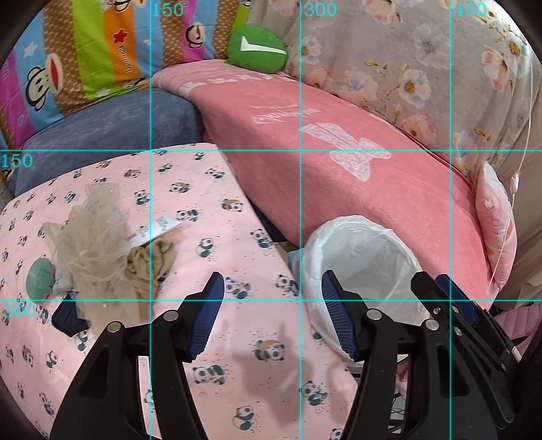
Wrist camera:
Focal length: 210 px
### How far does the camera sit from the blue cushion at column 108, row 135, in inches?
~17.5 inches.

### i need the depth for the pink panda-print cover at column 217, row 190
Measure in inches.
~14.1 inches.

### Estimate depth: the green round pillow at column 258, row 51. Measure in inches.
~34.0 inches.

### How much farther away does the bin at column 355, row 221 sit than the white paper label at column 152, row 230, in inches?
~4.5 inches.

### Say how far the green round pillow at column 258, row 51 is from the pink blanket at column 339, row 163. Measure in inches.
~37.0 inches.

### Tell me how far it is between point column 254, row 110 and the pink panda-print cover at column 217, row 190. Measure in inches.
~11.7 inches.

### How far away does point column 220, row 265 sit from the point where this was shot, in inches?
~10.6 inches.

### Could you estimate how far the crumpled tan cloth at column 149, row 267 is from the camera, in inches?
~8.1 inches.

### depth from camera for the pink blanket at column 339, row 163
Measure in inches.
~16.7 inches.

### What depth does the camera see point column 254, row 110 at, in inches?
~20.3 inches.

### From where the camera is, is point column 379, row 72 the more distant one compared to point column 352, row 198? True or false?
True.

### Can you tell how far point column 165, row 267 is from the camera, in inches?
~9.1 inches.

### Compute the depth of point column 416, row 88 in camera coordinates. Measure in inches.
~23.6 inches.

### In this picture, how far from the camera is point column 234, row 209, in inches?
~13.3 inches.

